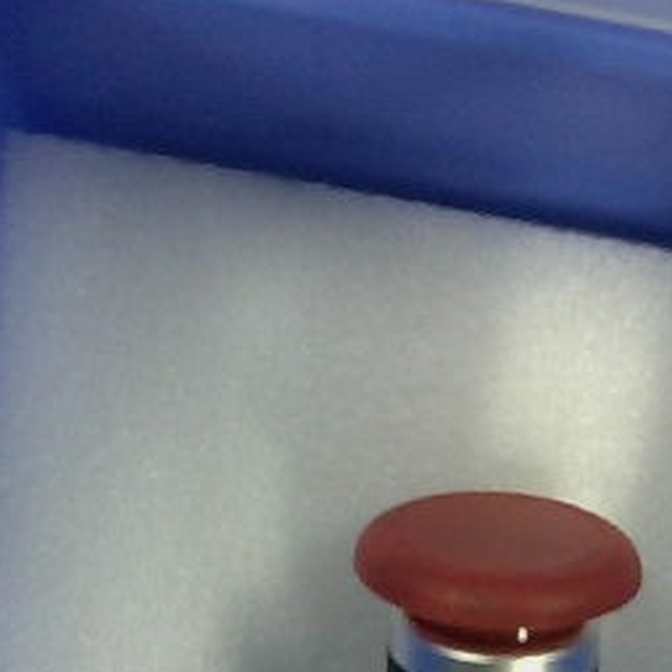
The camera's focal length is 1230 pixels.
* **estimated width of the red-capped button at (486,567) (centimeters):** 4
